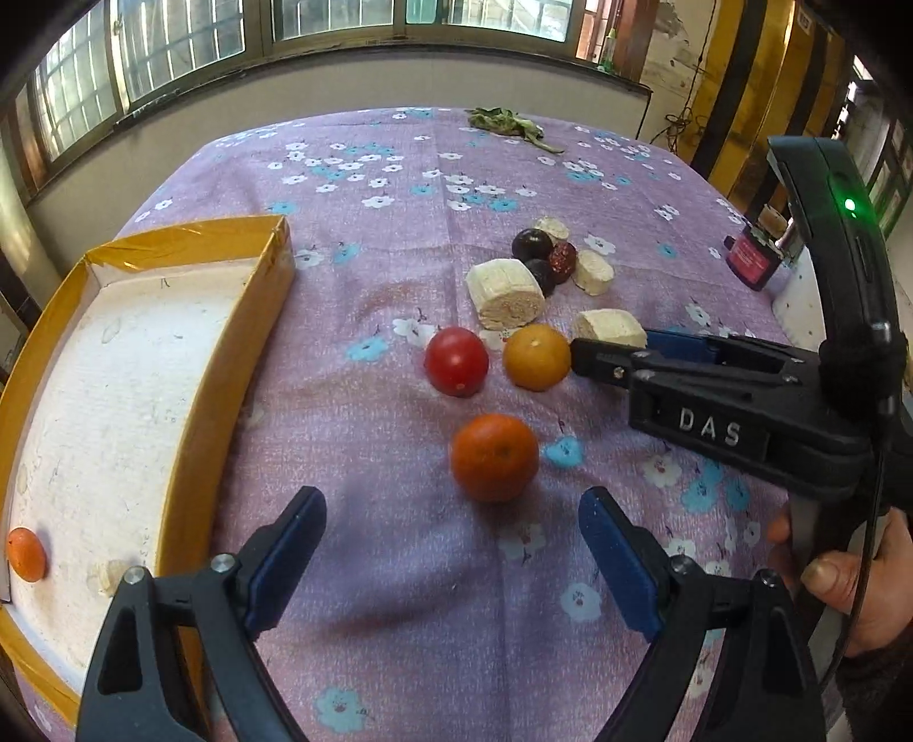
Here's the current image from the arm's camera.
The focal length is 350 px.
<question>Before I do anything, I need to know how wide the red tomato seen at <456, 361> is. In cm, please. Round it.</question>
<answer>Approx. 3 centimetres</answer>
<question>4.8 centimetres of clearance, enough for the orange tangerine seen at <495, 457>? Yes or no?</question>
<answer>Yes</answer>
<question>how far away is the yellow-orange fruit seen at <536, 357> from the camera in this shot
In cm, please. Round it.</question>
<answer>Approx. 16 centimetres</answer>
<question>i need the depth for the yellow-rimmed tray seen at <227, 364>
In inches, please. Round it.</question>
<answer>Approx. 5 inches</answer>
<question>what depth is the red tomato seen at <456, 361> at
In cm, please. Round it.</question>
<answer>Approx. 15 centimetres</answer>
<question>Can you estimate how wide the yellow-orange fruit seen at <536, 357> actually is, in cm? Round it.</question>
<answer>Approx. 3 centimetres</answer>
